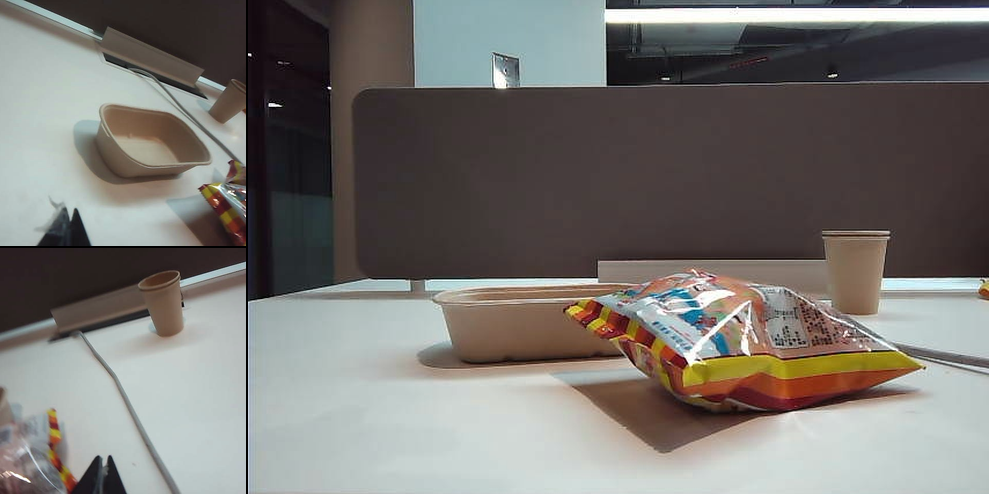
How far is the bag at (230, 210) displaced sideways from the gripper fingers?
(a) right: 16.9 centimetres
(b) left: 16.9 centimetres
a
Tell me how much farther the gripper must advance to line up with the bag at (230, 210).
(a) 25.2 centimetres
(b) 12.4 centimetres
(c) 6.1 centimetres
b
